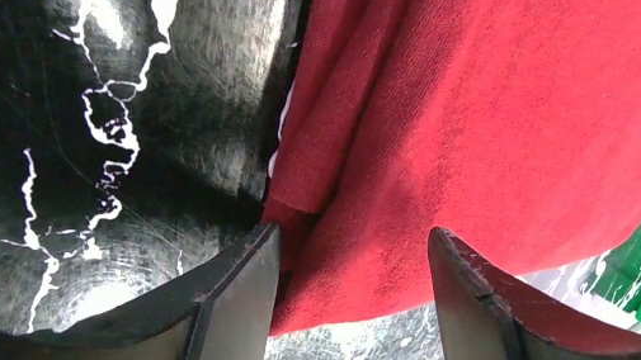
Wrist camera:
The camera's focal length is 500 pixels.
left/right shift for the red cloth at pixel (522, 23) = Right: 4.9 cm.
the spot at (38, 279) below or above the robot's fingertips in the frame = Below.
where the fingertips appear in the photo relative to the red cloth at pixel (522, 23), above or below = Below.
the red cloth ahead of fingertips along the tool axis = 4.5 cm.
